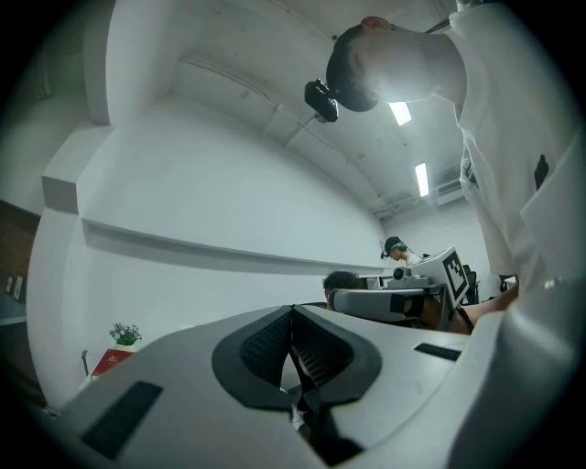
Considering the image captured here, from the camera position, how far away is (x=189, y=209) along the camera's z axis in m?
0.832

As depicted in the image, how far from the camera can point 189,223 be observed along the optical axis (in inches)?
32.10

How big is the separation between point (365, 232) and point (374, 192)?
36.61 inches

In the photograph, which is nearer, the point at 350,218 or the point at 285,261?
the point at 285,261

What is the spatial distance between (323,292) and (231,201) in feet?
4.718

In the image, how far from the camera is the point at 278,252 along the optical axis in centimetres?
122.1

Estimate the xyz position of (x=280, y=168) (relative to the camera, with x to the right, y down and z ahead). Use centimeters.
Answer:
(-14.4, -82.4, 161.1)

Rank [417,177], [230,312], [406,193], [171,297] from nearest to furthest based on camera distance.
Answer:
1. [171,297]
2. [230,312]
3. [417,177]
4. [406,193]

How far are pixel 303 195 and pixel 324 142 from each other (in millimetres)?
860

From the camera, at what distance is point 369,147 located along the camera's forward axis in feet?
6.694

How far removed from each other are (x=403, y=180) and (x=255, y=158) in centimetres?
327.5

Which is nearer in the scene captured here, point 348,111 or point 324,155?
point 348,111

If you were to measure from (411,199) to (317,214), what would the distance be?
318.6cm

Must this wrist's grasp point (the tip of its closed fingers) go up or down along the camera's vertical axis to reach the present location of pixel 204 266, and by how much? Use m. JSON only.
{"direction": "down", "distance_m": 0.180}

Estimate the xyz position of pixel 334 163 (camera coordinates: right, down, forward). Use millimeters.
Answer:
(740, -1247, 2215)

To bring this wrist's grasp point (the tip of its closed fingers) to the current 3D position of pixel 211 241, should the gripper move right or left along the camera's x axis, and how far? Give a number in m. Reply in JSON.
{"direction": "left", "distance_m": 0.570}

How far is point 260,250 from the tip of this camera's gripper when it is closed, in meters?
1.039

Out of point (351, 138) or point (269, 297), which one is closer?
point (269, 297)

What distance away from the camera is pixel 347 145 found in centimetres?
203.5

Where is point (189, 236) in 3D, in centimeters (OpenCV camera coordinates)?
(-67.3, 1.4, 79.3)

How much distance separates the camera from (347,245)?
204.4 centimetres

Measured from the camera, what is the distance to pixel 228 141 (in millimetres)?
1214

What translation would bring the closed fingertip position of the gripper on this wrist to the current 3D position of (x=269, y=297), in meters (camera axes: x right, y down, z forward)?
(-0.211, 0.509, 1.062)

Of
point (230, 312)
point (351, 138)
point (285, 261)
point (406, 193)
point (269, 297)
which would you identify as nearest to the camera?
point (230, 312)

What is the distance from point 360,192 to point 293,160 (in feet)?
5.934

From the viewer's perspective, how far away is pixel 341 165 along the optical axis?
7.367ft

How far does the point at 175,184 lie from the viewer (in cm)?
79.4
